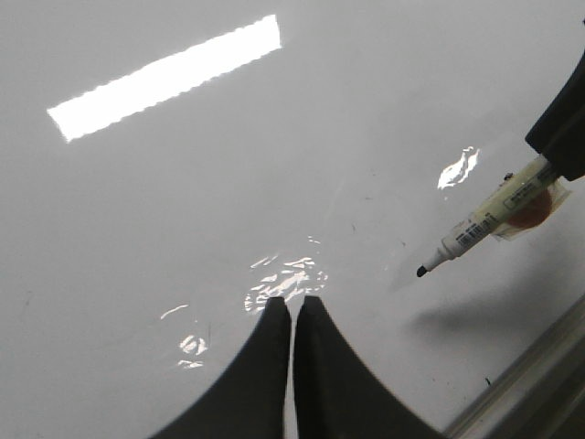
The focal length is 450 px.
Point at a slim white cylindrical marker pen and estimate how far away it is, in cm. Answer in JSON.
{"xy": [523, 187], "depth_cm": 23.1}
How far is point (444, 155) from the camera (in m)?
0.349
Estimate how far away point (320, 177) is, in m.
0.320
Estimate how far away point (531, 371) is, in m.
0.297
